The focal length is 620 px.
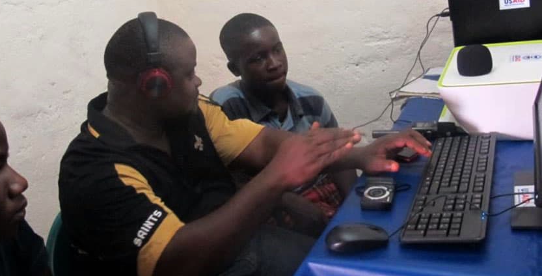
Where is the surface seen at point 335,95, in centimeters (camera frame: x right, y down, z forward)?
(26, -17, 247)

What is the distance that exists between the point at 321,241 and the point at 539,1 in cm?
103

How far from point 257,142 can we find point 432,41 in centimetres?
103

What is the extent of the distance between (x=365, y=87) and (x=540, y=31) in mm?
846

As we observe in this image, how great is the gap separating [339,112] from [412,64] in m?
0.35

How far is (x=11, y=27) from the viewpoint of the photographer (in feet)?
5.87

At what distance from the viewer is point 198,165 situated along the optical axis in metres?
1.42

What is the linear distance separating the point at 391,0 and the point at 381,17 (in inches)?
2.9

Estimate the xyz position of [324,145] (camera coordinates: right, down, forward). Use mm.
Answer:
(103, 14, 1200)

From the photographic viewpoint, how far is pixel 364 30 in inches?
92.5

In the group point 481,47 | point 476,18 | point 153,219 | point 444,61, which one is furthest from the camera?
point 444,61

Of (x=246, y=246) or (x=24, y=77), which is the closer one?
(x=246, y=246)

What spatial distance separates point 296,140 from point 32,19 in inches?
42.3

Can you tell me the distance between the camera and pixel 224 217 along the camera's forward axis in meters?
1.16

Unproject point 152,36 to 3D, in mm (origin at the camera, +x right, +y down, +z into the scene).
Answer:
(-231, -199, 1216)

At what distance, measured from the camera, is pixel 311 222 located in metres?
1.61

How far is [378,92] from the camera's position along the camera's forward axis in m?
2.42

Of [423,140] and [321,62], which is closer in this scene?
[423,140]

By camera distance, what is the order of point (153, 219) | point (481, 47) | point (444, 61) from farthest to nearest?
point (444, 61), point (481, 47), point (153, 219)

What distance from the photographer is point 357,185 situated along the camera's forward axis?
122cm

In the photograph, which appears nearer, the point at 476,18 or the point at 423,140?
the point at 423,140

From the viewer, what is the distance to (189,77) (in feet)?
4.18

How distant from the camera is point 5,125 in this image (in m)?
1.78
